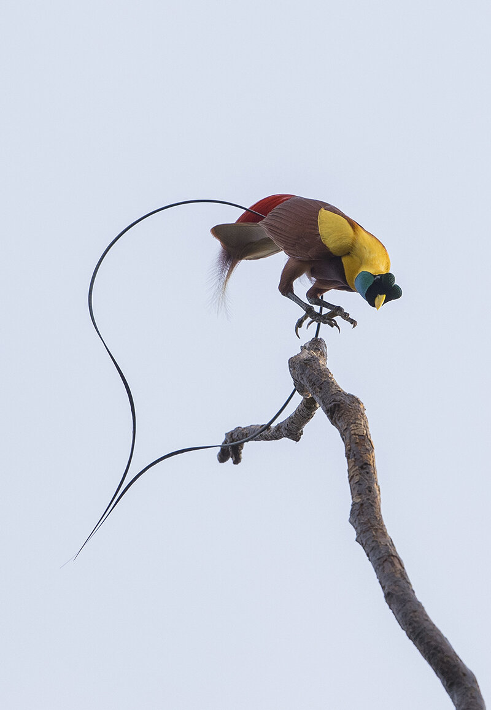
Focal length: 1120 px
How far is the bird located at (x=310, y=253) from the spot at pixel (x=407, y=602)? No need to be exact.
About 51 cm
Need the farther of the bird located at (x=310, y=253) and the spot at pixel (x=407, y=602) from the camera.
The bird located at (x=310, y=253)
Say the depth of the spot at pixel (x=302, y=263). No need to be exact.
About 145 cm
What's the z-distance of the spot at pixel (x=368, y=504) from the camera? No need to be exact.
About 117 cm
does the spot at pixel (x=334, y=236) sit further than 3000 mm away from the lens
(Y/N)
N
